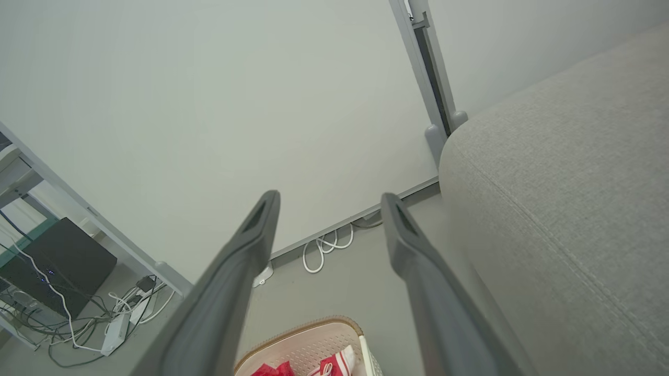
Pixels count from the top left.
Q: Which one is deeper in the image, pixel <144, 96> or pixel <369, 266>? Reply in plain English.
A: Given pixel <369, 266> and pixel <144, 96>, the farther one from the lens is pixel <369, 266>.
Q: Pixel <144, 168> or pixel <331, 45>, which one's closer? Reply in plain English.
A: Of pixel <331, 45> and pixel <144, 168>, the camera is closer to pixel <331, 45>.
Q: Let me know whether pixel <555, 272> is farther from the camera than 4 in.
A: Yep.
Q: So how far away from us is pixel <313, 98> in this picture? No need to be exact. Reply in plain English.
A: Along the camera's viewing axis, pixel <313, 98> is 25 in out.
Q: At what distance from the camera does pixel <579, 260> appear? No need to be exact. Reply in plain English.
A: Along the camera's viewing axis, pixel <579, 260> is 8 in out.
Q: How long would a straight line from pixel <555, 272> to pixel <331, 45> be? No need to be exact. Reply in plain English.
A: The direct distance between pixel <555, 272> and pixel <331, 45> works out to 22 in.
